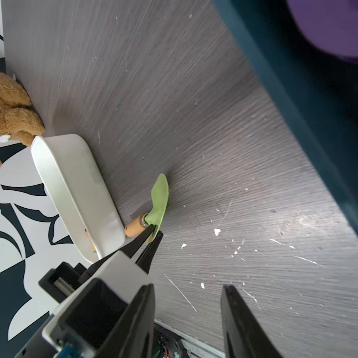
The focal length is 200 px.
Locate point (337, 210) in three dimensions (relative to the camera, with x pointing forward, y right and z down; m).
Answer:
(0.131, 0.109, 0.021)

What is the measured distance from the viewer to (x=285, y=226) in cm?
16.3

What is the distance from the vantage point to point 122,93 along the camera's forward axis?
0.831ft

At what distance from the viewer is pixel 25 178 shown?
69.1 centimetres

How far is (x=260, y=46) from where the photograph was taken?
7.6cm

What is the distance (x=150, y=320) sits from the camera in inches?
3.56

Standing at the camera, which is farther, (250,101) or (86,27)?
(86,27)

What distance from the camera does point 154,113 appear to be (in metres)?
0.226

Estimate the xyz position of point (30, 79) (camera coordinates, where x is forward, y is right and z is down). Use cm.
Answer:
(47.6, -33.4, -20.8)

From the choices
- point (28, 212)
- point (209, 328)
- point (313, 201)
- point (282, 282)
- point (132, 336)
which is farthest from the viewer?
point (28, 212)

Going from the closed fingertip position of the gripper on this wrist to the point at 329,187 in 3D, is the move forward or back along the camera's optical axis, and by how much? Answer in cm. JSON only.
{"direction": "back", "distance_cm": 2.1}

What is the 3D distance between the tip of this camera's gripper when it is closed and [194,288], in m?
0.240

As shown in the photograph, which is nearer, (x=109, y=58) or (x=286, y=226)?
(x=286, y=226)

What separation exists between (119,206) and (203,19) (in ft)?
1.042

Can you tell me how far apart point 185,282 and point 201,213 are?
150 mm

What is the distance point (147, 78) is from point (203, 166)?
4.08 inches

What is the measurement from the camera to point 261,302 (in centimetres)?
21.6

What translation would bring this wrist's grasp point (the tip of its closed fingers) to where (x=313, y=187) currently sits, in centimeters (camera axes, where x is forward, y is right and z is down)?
(4.2, 8.9, -4.6)

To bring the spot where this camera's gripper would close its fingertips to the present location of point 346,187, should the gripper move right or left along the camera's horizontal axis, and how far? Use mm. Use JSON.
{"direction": "right", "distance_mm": 57}

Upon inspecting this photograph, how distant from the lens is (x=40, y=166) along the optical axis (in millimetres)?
438

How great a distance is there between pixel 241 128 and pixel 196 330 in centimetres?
35.6

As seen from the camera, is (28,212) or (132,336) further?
(28,212)

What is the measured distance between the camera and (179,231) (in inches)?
10.95

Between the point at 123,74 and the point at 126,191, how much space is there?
6.76 inches

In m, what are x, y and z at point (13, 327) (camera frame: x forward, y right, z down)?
(0.587, -0.459, 0.389)

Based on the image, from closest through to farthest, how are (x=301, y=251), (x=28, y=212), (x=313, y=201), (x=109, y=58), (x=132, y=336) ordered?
(x=132, y=336) → (x=313, y=201) → (x=301, y=251) → (x=109, y=58) → (x=28, y=212)

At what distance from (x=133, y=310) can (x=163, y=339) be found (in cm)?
47.8
